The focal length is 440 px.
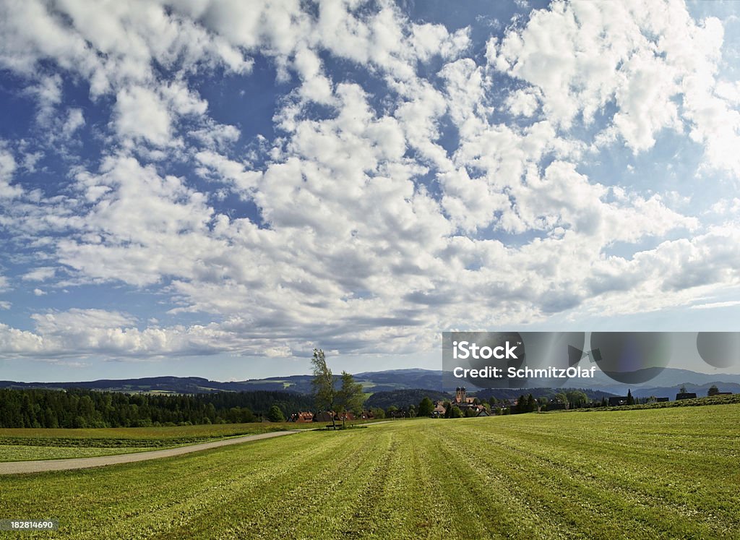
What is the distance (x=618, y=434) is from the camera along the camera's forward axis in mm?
28531

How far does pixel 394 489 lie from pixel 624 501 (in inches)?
323

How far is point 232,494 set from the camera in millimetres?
17469

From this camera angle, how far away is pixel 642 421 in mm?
37281

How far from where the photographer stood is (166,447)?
45125mm

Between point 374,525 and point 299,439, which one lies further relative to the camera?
point 299,439

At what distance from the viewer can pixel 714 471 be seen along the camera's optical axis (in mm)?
15414

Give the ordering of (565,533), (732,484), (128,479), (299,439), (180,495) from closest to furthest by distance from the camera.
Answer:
(565,533)
(732,484)
(180,495)
(128,479)
(299,439)

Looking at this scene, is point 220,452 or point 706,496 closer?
point 706,496

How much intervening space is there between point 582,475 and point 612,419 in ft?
101

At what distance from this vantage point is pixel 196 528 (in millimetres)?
13211

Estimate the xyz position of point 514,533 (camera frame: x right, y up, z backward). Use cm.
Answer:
(382, -693, -1159)

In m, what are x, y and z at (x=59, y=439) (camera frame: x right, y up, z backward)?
(-39.62, -21.59, -56.16)

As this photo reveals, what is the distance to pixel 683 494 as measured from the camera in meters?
13.3

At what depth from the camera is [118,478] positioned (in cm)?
2159

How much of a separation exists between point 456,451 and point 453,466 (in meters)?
6.48

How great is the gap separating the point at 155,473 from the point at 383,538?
1703cm

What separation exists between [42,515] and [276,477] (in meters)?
9.52

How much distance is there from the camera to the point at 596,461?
764 inches

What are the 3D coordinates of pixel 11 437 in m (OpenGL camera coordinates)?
(-46.74, -21.84, -57.31)

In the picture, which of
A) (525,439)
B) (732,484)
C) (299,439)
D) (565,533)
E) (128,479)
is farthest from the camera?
(299,439)

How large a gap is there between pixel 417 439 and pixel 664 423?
64.1 feet

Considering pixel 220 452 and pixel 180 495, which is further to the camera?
pixel 220 452
